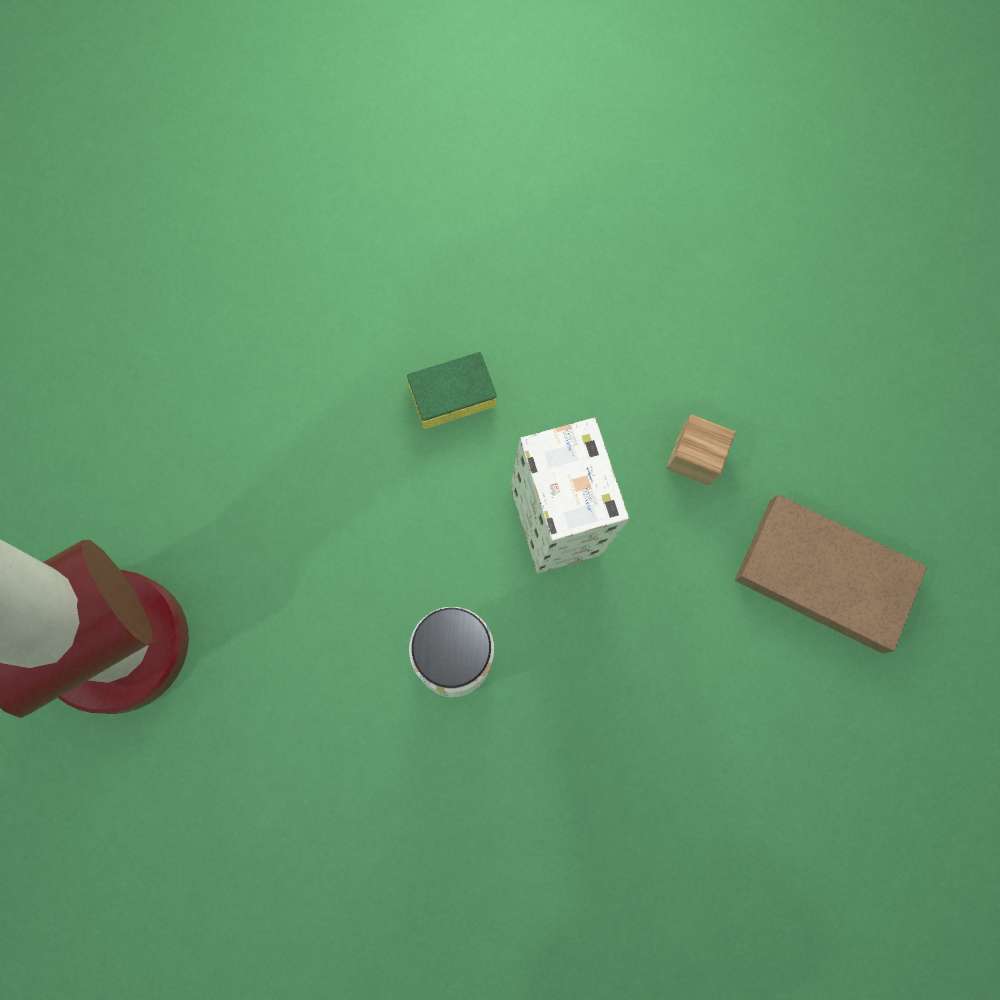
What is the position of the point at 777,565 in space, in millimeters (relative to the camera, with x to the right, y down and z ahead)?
(291, 69, 977)

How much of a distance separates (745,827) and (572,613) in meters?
0.28

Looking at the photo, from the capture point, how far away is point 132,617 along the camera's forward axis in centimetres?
82.0

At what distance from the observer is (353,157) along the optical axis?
3.636 feet

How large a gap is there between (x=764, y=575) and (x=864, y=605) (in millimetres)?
108

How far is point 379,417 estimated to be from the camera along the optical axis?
1031 mm

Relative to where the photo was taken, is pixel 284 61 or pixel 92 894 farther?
pixel 284 61

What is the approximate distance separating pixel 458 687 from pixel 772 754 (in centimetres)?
35.8

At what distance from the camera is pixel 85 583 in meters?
0.77

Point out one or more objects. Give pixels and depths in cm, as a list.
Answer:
- box (567,495): 83.3 cm

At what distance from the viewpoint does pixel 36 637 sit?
718 mm

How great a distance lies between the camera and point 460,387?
3.304ft

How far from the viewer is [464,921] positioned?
91.0cm

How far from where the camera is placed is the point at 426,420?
1.00 meters

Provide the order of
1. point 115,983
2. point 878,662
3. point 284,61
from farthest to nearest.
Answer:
1. point 284,61
2. point 878,662
3. point 115,983

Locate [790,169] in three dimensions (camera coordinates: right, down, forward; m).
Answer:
(0.351, -0.400, 1.126)

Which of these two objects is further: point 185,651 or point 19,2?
point 19,2

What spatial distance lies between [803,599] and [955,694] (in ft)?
0.63
